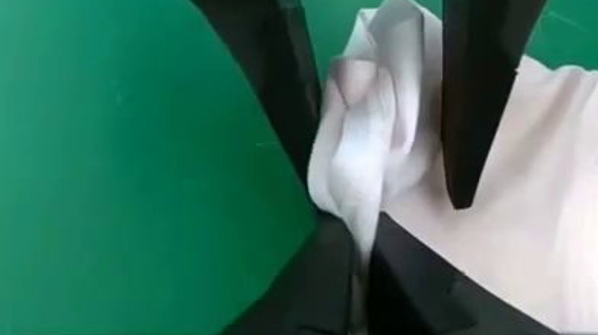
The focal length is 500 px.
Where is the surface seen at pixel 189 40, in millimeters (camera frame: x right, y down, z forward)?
(-39, -46, 177)

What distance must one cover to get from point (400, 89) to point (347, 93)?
0.51 inches

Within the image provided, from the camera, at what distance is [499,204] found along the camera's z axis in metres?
0.129

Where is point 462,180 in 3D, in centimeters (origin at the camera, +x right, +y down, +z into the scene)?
(4.0, 0.3, 12.1)

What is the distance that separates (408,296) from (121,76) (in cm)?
13.6

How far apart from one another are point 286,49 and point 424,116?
0.127 feet

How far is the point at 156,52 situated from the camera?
0.175 metres

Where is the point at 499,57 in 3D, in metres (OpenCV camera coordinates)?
(0.042, -0.023, 0.102)

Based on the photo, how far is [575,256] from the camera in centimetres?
12.8

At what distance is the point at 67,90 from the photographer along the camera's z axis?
0.553 feet

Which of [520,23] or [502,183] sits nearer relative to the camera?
[520,23]

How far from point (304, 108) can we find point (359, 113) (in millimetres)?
13

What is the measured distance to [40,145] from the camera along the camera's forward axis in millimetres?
161

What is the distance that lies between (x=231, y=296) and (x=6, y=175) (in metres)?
0.082

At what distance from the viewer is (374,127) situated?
110 mm

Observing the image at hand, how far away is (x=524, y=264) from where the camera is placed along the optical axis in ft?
0.413

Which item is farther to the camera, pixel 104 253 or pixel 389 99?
pixel 104 253

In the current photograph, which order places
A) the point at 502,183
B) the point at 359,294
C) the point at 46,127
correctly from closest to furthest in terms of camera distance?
1. the point at 359,294
2. the point at 502,183
3. the point at 46,127

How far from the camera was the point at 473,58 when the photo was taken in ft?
0.334

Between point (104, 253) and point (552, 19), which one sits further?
point (552, 19)

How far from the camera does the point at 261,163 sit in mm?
161

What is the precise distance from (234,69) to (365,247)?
0.330ft

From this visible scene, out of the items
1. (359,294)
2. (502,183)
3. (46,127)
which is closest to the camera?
(359,294)
